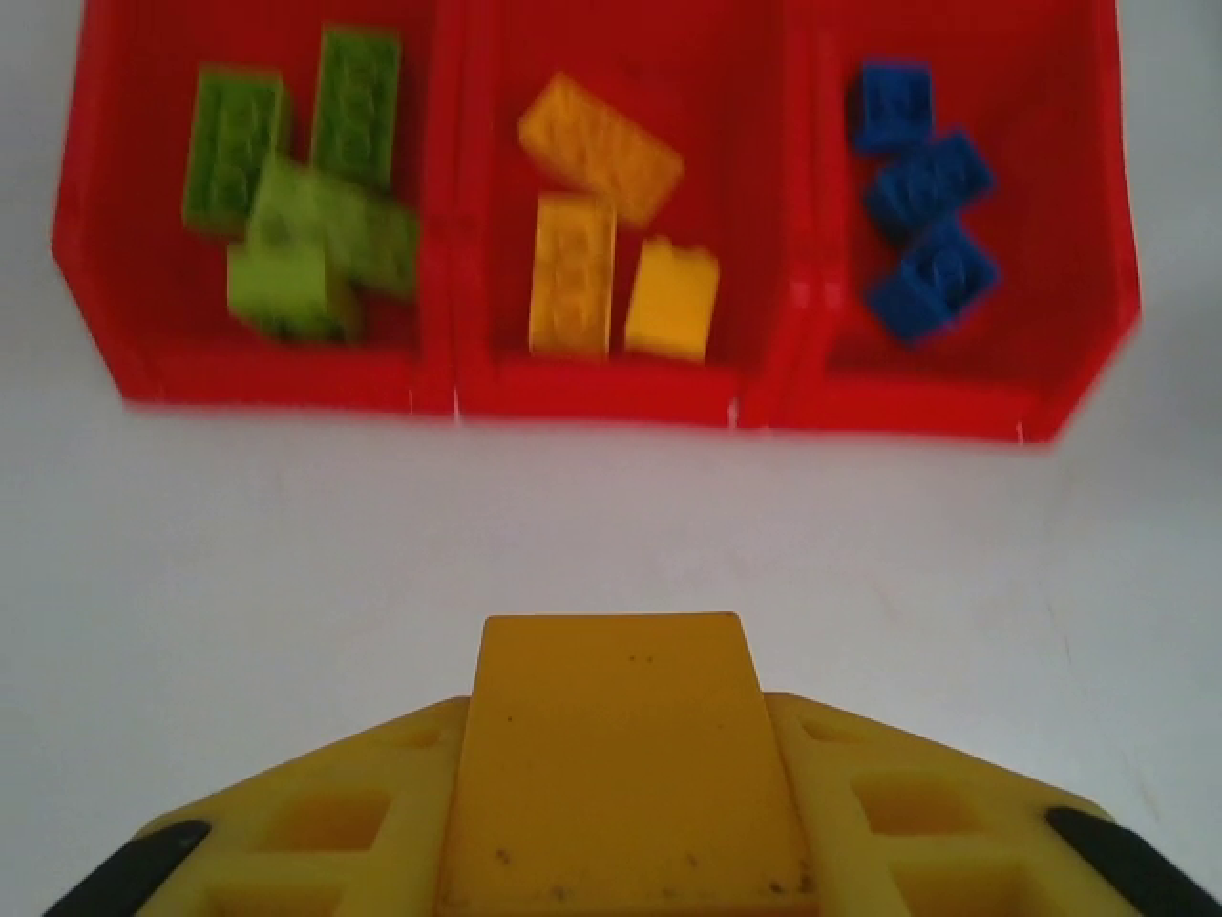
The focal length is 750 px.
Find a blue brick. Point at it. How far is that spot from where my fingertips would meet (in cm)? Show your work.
Where the fingertips would meet: pixel (624, 737), depth: about 9.4 cm
Blue brick: pixel (892, 94), depth: about 32.6 cm
Forward = object depth - fingertip depth = 32.6 - 9.4 = 23.2 cm
Right of the fingertips: about 12.1 cm
Down from the fingertips: about -19.4 cm
Total distance = sqrt(forward^2 + right^2 + down^2) = sqrt(23.2^2 + 12.1^2 + (-19.4)^2) = 32.6 cm
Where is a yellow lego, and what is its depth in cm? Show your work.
Location: (575, 134)
Opposite edges: (532, 105), (667, 199)
Size in pixels = sqrt((667 - 532)^2 + (199 - 105)^2) = 165 px
True size: about 6.7 cm
Distance from the camera = focal length * true size / size in pixels = 750 * 6.7 / 165 = 30.5 cm
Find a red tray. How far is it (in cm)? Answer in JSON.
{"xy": [146, 281], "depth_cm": 26.8}
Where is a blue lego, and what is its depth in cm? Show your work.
Location: (944, 276)
Opposite edges: (904, 256), (962, 314)
Size in pixels = sqrt((962 - 904)^2 + (314 - 256)^2) = 82 px
True size: about 3.3 cm
Distance from the camera = focal length * true size / size in pixels = 750 * 3.3 / 82 = 30.2 cm
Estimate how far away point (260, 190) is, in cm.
26.9
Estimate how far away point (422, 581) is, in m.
0.303
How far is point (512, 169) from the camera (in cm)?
32.0
